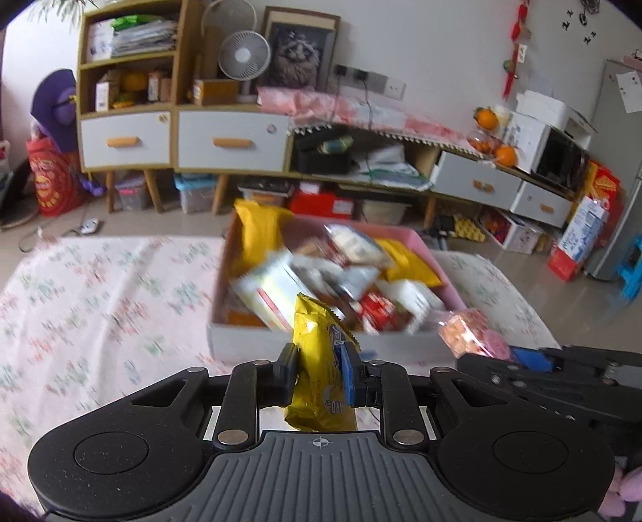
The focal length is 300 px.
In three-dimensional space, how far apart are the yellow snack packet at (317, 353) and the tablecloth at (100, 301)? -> ~0.275 m
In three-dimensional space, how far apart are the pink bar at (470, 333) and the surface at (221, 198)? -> ~1.006 m
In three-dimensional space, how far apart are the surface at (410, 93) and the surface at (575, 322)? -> ~1.254 m
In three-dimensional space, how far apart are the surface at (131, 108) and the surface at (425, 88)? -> ~1.153 m
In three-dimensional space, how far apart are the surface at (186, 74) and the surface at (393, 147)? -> ~0.781 m
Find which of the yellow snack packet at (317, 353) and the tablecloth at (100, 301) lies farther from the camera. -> The tablecloth
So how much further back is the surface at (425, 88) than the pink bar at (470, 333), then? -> ~0.872 m
